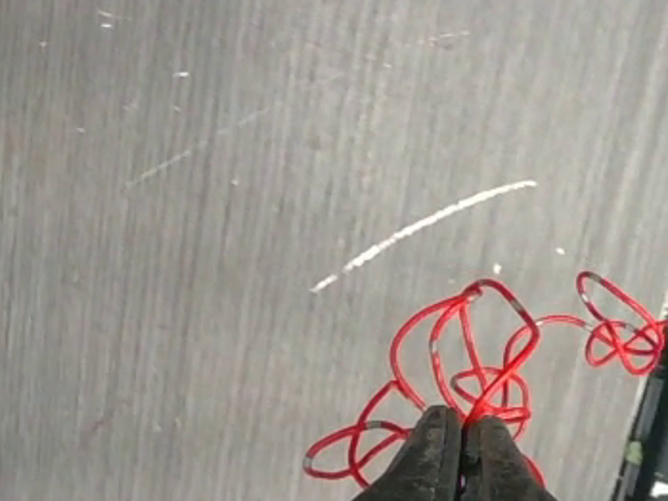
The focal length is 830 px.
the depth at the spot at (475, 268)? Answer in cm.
27
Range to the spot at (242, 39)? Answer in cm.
25
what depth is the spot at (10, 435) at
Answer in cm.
26
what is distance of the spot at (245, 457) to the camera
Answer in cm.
27
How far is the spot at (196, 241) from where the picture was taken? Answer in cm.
26
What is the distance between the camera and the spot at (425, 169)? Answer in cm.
26
